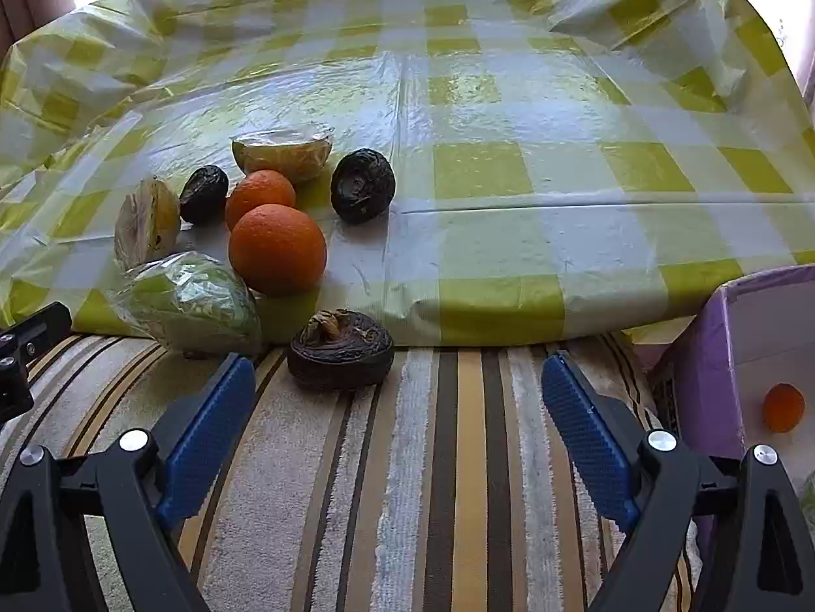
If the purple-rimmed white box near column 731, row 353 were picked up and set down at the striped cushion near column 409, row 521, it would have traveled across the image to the left.
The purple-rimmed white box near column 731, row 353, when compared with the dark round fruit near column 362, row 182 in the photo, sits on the right.
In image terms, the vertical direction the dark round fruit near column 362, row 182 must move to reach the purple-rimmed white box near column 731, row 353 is down.
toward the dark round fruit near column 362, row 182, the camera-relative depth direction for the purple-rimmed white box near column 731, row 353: farther
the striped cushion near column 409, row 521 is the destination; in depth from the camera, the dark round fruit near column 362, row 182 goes closer
